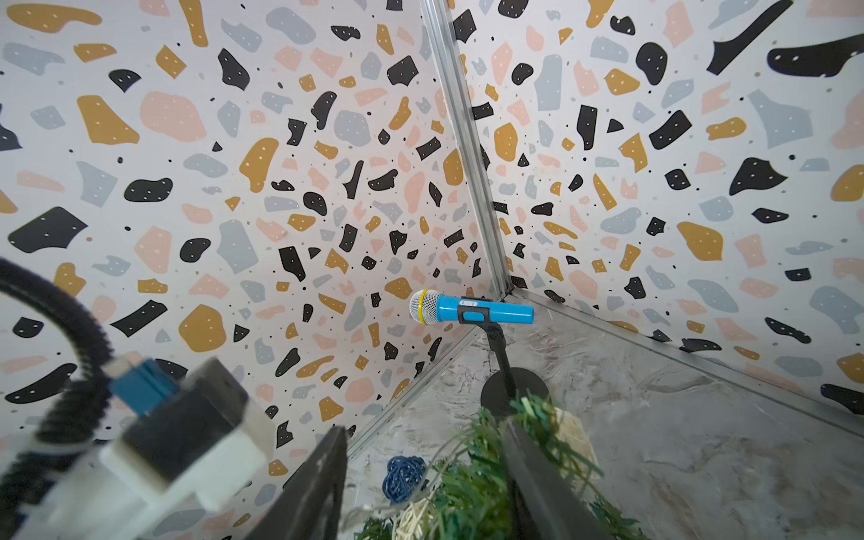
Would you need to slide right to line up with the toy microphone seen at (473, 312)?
Yes
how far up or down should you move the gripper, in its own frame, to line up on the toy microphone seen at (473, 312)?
14.7 cm down
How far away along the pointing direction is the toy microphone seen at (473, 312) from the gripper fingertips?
28.2 cm
